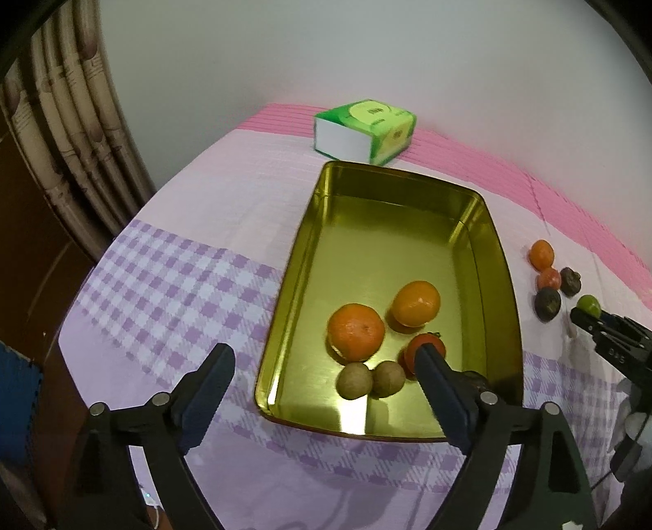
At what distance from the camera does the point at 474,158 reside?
1.230ft

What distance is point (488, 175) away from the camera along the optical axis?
0.346 m

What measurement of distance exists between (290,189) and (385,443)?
0.274 m

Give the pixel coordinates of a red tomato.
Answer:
(425, 338)

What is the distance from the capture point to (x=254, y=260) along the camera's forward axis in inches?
8.94

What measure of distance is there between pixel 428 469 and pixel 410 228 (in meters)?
0.227

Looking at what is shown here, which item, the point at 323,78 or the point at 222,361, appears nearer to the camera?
the point at 222,361

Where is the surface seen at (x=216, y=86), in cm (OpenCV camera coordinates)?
(-26.6, -44.4, 46.9)

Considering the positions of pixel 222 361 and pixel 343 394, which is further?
pixel 343 394

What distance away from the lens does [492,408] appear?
0.059 metres

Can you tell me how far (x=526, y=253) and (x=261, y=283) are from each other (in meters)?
0.317

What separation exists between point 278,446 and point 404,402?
9.6 cm

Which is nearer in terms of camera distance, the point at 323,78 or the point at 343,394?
the point at 343,394

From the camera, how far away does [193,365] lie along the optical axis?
0.170 metres

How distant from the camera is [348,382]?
5.98 inches

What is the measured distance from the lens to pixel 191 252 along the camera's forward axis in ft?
0.761

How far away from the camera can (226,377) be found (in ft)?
0.289

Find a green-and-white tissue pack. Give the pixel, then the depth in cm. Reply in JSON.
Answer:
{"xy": [364, 131], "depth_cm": 27.4}

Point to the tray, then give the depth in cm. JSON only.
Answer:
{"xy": [409, 203], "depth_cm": 27.1}

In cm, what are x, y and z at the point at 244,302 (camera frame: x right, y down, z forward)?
(-6.8, 3.1, 20.3)
